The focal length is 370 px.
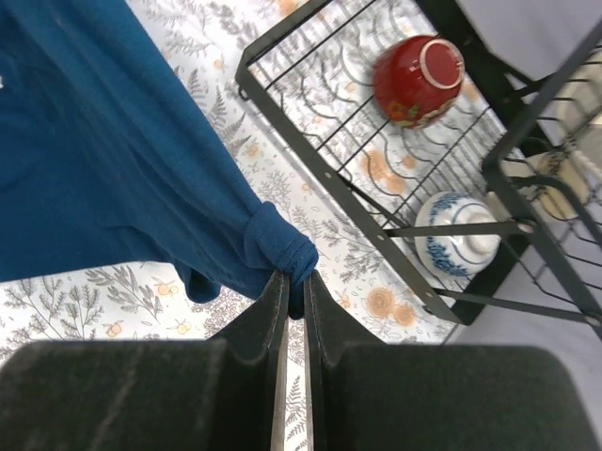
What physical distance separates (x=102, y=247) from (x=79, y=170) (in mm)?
76

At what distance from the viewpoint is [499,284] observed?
46.9cm

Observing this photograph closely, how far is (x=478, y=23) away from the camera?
1.725ft

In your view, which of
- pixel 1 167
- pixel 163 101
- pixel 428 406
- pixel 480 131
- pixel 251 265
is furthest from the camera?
pixel 480 131

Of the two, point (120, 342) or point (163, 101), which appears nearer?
point (120, 342)

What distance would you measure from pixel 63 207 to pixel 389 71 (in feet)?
1.266

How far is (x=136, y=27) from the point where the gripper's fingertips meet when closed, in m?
0.170

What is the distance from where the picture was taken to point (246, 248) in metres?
0.149

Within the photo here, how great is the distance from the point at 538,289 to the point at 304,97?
16.40 inches

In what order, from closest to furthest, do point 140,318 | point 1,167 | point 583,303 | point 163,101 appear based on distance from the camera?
point 163,101
point 583,303
point 1,167
point 140,318

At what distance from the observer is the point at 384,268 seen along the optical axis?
488 millimetres

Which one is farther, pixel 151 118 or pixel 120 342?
pixel 151 118

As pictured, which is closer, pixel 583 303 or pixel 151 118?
pixel 151 118

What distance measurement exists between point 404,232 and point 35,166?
1.193 ft

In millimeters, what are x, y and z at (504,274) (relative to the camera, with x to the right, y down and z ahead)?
(261, 58, 471)

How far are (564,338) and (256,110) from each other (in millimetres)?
456

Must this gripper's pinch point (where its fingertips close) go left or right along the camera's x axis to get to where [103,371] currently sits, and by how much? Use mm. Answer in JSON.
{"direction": "left", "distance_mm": 16}

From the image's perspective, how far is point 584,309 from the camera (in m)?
0.275

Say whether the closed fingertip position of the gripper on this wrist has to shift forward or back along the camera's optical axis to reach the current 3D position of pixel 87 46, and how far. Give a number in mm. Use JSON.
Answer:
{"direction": "forward", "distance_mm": 59}

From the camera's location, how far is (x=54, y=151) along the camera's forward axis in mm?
339

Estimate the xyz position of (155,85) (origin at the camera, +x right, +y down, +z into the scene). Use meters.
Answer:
(-0.080, -0.079, 0.201)

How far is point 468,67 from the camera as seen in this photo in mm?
509

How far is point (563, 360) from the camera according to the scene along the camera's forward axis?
1.360 ft

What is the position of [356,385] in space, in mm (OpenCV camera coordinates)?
(5, 14, 33)

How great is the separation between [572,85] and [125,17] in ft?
1.040

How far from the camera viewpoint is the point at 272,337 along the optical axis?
0.080m

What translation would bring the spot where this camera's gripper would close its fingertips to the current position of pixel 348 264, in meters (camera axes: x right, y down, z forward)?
(0.061, 0.025, 0.322)
